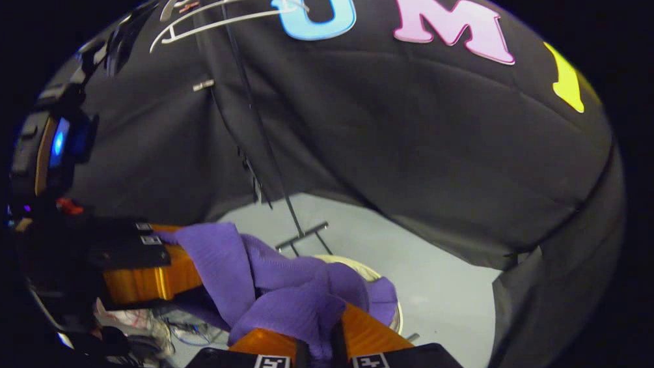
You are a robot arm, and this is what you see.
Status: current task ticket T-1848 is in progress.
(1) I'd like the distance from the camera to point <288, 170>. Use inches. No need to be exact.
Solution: 44 inches
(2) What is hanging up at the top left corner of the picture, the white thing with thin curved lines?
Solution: A white wire-like frame, possibly a hanger
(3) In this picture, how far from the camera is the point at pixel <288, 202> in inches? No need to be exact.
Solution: 32 inches
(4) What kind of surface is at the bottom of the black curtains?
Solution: A plain, light grey floor
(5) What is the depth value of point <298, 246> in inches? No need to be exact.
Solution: 41 inches
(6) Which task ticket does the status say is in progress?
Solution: The ticket in progress is T-1848.
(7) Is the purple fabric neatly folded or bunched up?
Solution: The purple fabric is bunched up.
